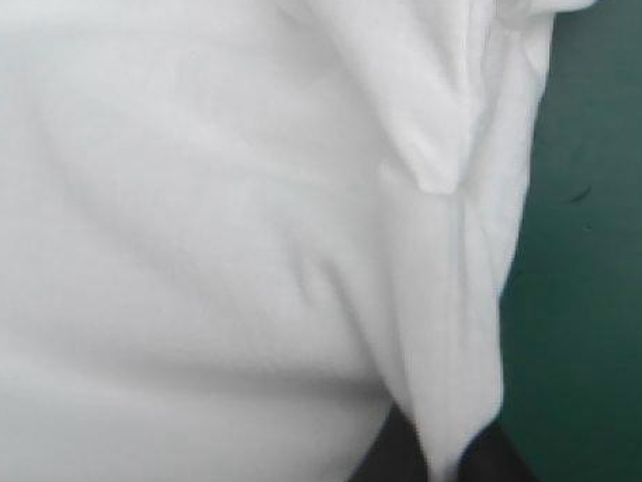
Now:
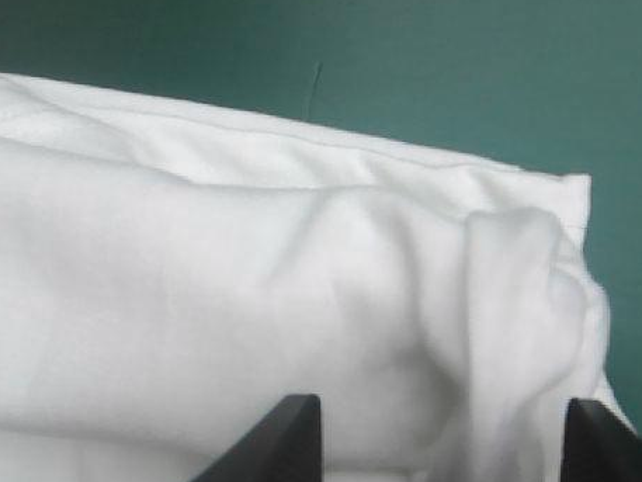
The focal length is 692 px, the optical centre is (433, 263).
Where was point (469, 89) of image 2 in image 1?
out of view
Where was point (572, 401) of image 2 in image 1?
on the gripper
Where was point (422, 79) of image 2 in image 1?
out of view
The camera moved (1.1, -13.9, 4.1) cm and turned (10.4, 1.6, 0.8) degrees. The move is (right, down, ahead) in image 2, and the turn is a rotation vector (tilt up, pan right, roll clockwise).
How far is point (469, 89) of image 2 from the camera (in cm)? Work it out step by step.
Match in image 1: out of view, so can't triangulate
Depth by eye ≈ 17.0 cm
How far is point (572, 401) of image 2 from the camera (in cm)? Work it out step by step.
Match in image 1: it moves with the camera, so can't triangulate
Depth by eye ≈ 11.8 cm
